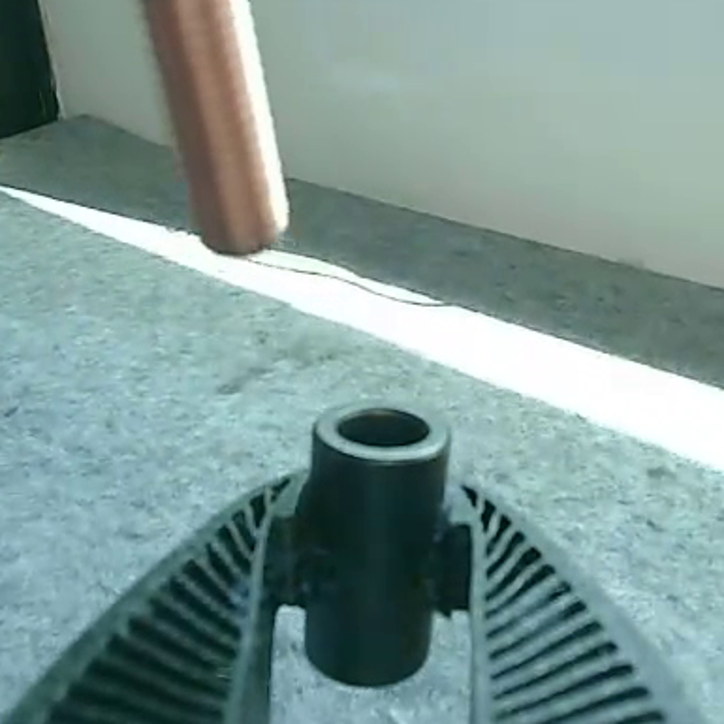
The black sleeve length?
Around 40 mm
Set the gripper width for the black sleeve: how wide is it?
Around 20 mm
